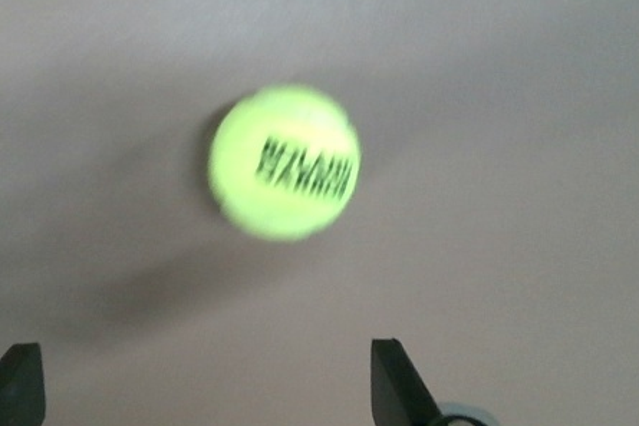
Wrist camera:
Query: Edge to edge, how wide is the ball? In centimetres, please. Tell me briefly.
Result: Best guess: 6.8 cm.
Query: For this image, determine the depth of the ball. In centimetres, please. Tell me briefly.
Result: 23.7 cm.
